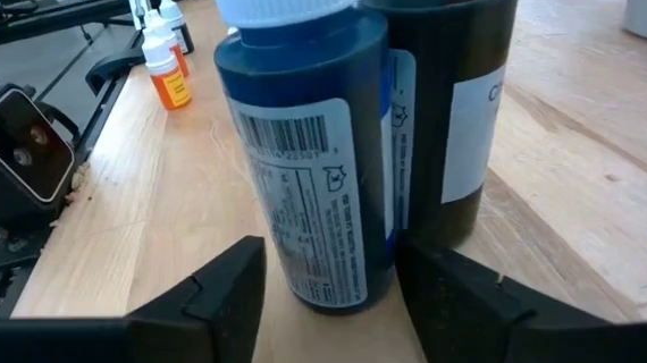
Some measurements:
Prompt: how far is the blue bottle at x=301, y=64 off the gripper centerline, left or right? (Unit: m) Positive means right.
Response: -0.010

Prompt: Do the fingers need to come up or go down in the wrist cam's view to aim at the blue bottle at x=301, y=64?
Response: up

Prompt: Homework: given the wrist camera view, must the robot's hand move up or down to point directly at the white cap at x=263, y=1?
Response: up

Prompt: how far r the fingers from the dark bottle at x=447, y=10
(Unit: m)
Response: 0.067

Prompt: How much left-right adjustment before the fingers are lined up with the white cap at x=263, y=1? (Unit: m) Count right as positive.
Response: -0.016

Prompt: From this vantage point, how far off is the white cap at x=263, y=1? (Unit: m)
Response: 0.060

